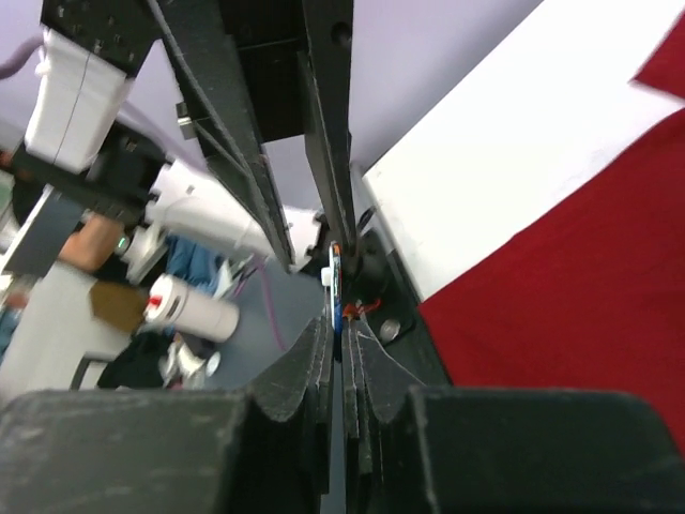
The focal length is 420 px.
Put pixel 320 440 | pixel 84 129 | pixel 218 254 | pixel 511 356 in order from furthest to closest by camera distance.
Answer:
pixel 218 254, pixel 511 356, pixel 84 129, pixel 320 440

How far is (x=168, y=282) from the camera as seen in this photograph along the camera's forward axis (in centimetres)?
78.6

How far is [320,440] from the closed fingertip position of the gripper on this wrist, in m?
0.068

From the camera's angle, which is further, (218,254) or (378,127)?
(218,254)

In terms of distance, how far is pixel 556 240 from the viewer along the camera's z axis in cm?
46.0

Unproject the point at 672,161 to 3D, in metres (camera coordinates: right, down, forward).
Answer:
(0.326, -0.093, 0.408)

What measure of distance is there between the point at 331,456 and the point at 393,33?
630 millimetres

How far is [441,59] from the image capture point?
0.705 metres

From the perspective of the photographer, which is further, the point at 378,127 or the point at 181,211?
the point at 378,127

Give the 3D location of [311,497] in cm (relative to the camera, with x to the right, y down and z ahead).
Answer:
(-0.4, 3.8, 6.6)

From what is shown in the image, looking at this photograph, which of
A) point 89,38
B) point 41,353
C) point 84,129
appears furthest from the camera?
point 41,353

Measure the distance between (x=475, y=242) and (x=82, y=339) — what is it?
2.426 metres

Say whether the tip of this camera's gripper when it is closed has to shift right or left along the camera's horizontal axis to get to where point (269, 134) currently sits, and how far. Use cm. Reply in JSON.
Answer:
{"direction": "left", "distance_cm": 3.2}

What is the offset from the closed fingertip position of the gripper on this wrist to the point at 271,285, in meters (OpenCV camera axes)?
(-0.134, 0.040, 0.689)

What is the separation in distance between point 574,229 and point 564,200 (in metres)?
0.041

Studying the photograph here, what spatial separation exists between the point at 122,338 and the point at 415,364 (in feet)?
7.846

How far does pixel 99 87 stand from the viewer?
31.1 centimetres

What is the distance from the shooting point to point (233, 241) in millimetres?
506

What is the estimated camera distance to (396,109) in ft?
2.474

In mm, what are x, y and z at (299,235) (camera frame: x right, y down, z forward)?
(-50, -25, 510)

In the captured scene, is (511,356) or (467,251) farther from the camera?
(467,251)

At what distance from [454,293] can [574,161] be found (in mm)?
208

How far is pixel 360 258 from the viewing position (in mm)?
568

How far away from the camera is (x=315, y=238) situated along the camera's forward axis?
1.685 feet

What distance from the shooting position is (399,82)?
0.719m

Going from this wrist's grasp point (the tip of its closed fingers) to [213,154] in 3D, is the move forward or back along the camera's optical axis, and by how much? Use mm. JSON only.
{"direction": "forward", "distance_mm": 44}

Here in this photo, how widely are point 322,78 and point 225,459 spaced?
14.4cm
